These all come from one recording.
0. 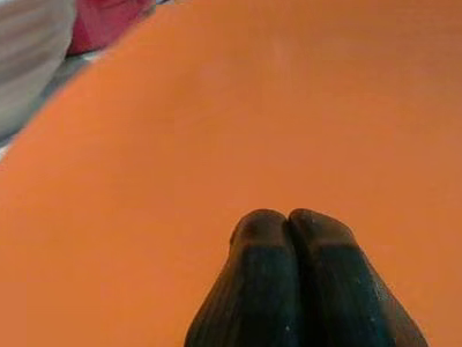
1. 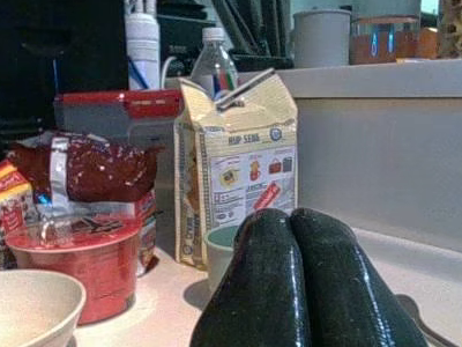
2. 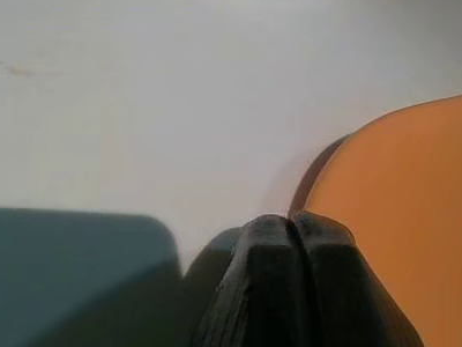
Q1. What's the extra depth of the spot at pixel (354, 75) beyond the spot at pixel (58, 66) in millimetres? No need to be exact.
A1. 42 mm

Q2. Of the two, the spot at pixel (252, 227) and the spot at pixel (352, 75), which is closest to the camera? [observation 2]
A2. The spot at pixel (252, 227)

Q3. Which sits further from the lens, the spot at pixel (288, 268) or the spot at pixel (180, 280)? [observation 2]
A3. The spot at pixel (180, 280)

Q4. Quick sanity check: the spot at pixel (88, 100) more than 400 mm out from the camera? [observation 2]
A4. No

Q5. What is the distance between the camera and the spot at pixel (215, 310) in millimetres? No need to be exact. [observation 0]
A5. 65 mm

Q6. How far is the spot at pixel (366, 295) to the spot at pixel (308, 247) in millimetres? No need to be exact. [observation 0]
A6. 14 mm

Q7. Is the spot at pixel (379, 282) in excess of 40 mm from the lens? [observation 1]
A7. Yes

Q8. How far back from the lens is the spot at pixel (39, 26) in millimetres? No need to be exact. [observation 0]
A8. 222 mm

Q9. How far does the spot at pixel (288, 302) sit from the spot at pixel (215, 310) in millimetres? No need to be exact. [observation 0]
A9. 10 mm

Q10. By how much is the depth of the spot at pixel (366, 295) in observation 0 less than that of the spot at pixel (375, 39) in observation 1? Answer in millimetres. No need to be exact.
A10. 580 mm

